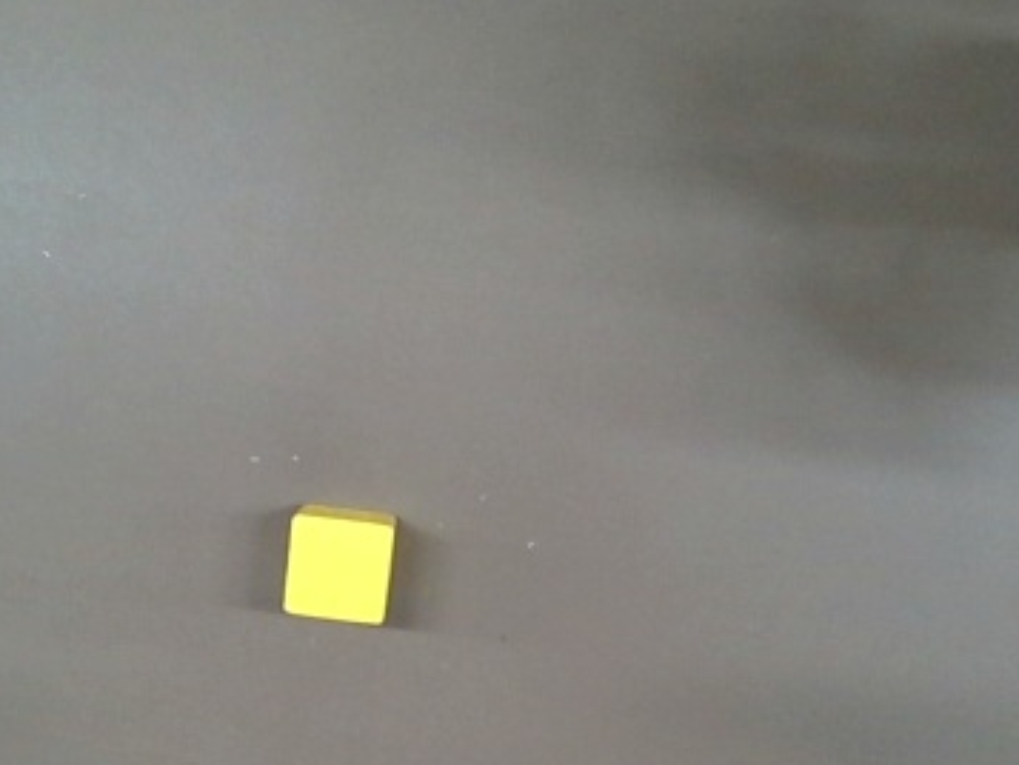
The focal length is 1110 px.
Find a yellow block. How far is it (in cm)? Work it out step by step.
Location: (341, 549)
Opposite edges: (333, 617), (346, 510)
Size in pixels = √((346 − 333)² + (617 − 510)²) = 108 px
Actual size ≈ 5.3 cm
Depth = focal length × actual size / size in pixels = 1110 × 5.3 / 108 = 54.5 cm
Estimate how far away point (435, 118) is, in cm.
55.5
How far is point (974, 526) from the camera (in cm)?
57.5
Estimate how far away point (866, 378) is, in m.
0.566
